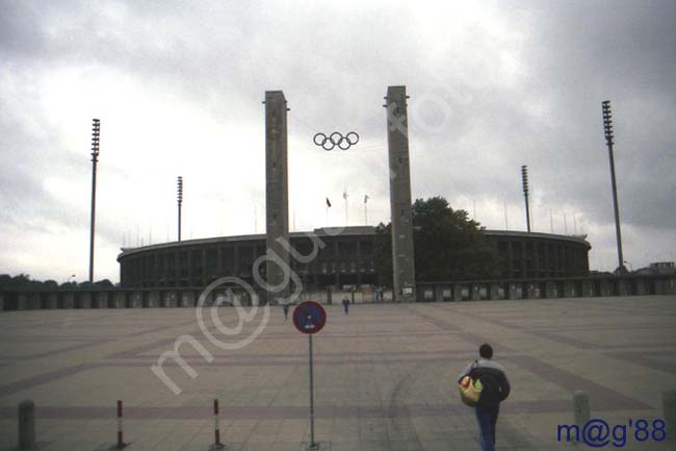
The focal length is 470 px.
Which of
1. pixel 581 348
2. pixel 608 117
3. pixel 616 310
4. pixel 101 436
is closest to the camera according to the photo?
pixel 101 436

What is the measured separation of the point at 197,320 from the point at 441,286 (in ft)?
102

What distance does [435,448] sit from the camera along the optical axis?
28.0ft

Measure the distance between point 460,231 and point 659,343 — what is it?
45.3 meters

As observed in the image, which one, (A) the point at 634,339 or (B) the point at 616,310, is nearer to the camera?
(A) the point at 634,339

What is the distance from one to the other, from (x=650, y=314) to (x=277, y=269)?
36812mm

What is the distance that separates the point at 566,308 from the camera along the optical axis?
38.1 meters

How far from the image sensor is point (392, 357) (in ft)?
57.3

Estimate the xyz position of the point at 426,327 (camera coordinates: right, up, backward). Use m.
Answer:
(5.11, -5.86, -27.17)

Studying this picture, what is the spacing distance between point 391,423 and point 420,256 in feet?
179

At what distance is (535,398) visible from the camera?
1148 centimetres

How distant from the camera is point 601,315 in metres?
31.4

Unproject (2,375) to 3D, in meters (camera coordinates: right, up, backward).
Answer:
(-11.19, -5.00, -15.78)

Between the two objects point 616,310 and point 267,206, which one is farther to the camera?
point 267,206

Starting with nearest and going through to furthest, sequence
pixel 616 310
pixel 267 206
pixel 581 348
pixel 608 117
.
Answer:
pixel 581 348
pixel 616 310
pixel 267 206
pixel 608 117

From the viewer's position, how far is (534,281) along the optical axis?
2272 inches

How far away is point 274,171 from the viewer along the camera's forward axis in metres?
56.4

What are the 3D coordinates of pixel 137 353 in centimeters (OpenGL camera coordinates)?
(-833, -532, -1969)

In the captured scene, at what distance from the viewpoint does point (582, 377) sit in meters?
13.4

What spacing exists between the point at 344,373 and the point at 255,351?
19.8 feet

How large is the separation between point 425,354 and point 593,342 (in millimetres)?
7452

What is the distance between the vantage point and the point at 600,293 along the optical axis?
190ft
